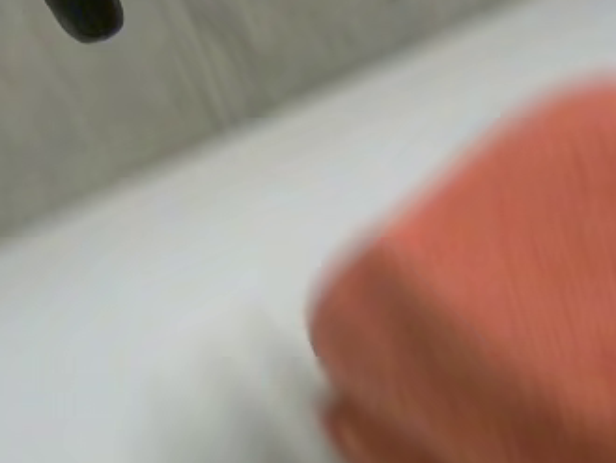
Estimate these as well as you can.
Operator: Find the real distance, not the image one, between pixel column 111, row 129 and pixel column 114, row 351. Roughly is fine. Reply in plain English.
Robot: Roughly 320 mm.
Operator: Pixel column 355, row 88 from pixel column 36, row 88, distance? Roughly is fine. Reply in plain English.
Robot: I'd say 280 mm.
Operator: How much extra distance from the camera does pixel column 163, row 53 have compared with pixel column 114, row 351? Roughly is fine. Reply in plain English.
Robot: Depth difference is 268 mm.
